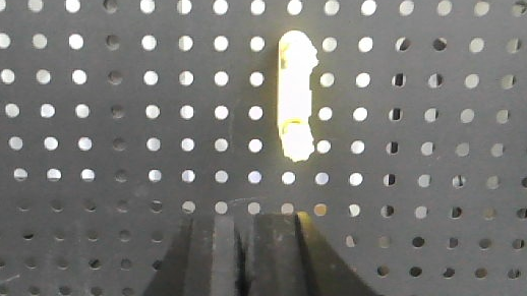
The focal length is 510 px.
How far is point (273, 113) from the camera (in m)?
0.234
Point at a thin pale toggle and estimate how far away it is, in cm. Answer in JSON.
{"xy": [295, 98], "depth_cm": 21.4}
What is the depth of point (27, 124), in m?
0.238
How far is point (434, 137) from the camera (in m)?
0.236
